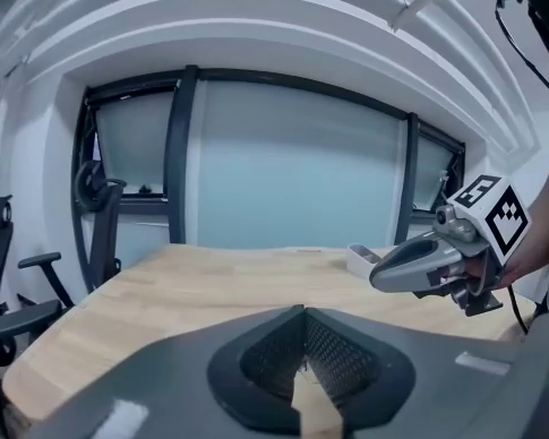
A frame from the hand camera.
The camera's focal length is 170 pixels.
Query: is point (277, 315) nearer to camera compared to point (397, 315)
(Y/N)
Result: Y
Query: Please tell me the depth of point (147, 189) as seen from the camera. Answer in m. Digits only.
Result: 1.154
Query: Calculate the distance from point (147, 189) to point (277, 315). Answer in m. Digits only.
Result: 1.452
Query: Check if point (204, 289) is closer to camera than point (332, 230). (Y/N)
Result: Y
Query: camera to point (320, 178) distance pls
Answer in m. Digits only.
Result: 1.164
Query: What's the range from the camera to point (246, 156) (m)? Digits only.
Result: 1.098
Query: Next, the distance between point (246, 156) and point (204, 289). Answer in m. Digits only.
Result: 0.883
